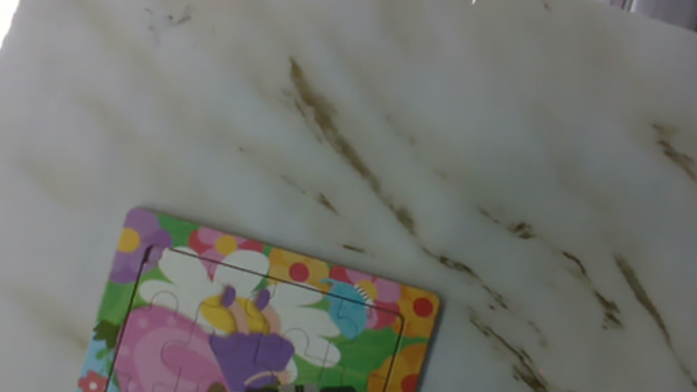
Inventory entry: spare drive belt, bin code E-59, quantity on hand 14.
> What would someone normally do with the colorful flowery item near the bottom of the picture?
Fit its pieces together for fun.
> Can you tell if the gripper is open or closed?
No, the gripper can't be seen clearly enough to tell whether it is open or closed.
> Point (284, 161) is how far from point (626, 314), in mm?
Approx. 172 millimetres.
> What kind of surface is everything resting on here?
It is a white, marble-look surface with brownish-gold veins.
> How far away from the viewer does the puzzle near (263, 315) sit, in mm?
Approx. 303 millimetres.
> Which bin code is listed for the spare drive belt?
The spare drive belt is listed under bin code E-59.
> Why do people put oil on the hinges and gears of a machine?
Oil reduces friction so the moving parts run smoothly and wear out more slowly.
